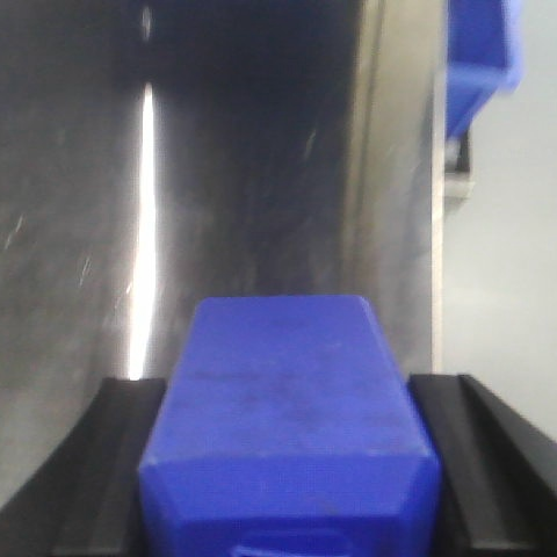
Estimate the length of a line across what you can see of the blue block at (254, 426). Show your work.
Physical size ≈ 3.9 cm
Endpoints: (154, 426), (422, 426)
Size in pixels = 422 − 154 = 268 px
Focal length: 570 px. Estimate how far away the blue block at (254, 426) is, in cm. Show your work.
Depth = focal length × physical size ÷ size in pixels = 570 × 3.9 ÷ 268 = 8.3 cm
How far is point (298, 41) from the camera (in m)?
0.326
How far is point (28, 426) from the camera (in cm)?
26.1
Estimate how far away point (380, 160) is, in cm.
30.0
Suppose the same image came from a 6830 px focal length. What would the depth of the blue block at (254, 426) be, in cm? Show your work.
Depth = focal length × physical size ÷ size in pixels = 6830 × 3.9 ÷ 268 = 99.4 cm
